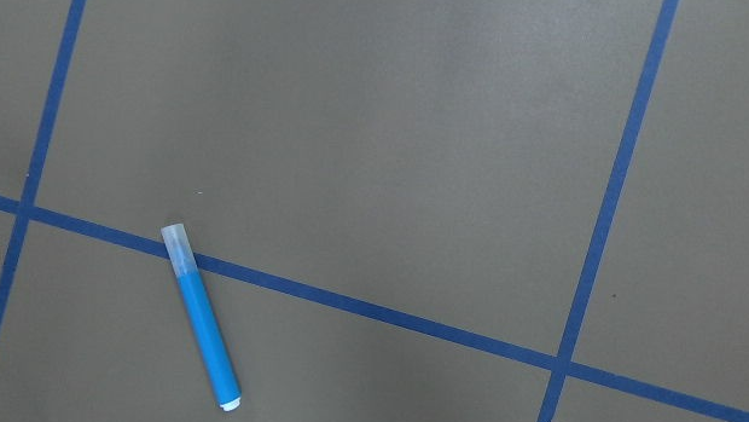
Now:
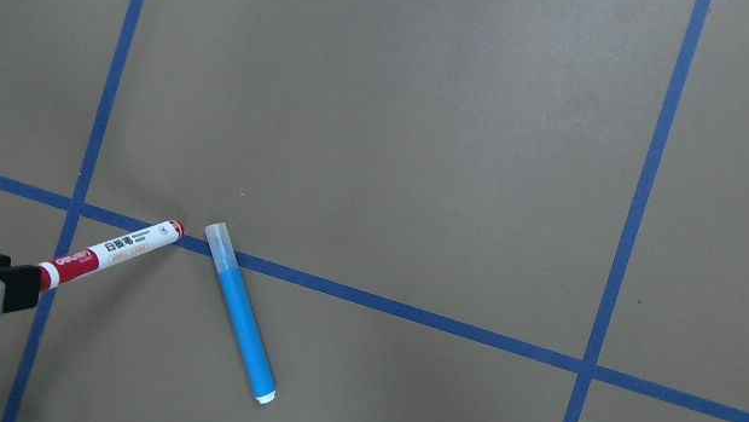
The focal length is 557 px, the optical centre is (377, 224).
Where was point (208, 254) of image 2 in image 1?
[165, 257]
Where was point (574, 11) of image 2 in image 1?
out of view
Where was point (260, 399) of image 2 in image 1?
[224, 406]
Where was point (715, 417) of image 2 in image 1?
[692, 411]
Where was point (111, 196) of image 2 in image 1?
[62, 198]
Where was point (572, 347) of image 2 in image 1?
[545, 344]
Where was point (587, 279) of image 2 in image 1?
[560, 274]
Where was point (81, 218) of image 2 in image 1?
[31, 222]
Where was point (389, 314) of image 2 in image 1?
[357, 315]
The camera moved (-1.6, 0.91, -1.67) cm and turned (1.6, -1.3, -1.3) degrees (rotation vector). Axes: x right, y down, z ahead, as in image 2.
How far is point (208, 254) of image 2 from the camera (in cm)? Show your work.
Match in image 1: (165, 257)
Lens distortion: small
Corrected for the turn = (165, 257) rotated by (-1.6, 1.3, 1.3) degrees = (178, 268)
Shift in x = 178 − 208 = -30 px
Pixels from centre = 178 − 377 = -199 px
Depth = (focal length × move right − pixels from centre × move ahead) ÷ shift = (557 × (-1.6) − (-199) × (-1.67)) ÷ (-30) = (-891.2 − 332.33) ÷ (-30) = -1223.53 ÷ (-30) = 40.8 cm
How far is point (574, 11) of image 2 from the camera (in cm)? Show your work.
Match in image 1: out of view, so can't triangulate
Estimated depth ≈ 40.6 cm
